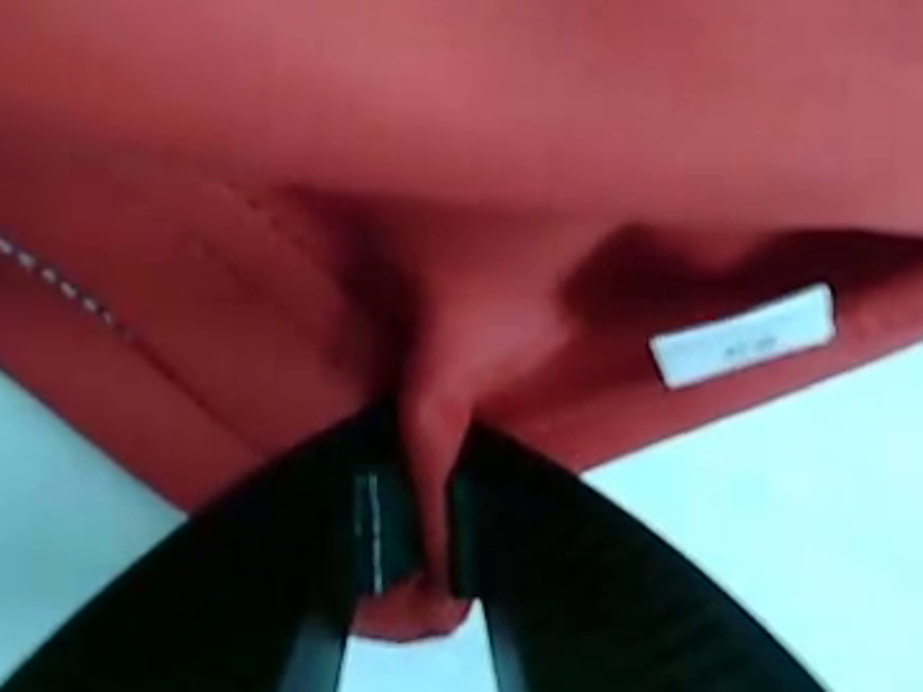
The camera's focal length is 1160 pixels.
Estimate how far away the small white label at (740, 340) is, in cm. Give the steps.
Actual size: about 1.9 cm
Edges: (657, 368), (832, 310)
Size in pixels = sqrt((832 - 657)^2 + (368 - 310)^2) = 184 px
Depth = focal length * actual size / size in pixels = 1160 * 1.9 / 184 = 12.0 cm
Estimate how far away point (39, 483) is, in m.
0.124
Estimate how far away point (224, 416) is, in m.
0.120
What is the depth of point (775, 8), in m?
0.112
